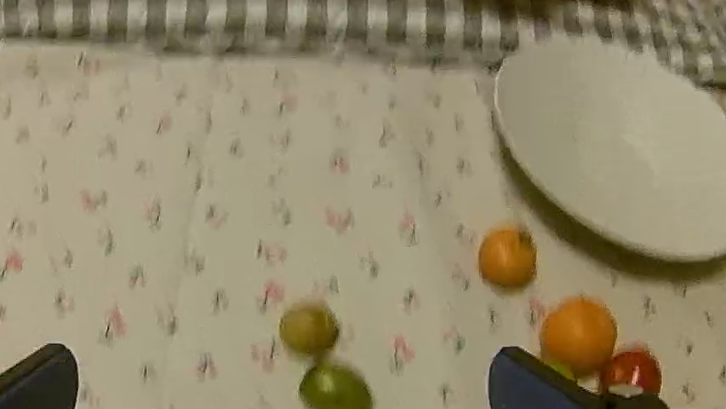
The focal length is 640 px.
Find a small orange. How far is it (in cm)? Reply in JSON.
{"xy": [507, 258], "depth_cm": 33.9}
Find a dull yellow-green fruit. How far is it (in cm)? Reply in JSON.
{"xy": [310, 329], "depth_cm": 31.1}
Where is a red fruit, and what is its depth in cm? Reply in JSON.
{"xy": [633, 369], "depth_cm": 28.5}
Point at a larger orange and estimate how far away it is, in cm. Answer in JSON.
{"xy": [578, 335], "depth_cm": 30.0}
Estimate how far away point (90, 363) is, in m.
0.311
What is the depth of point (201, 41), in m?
0.468
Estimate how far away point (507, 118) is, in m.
0.392
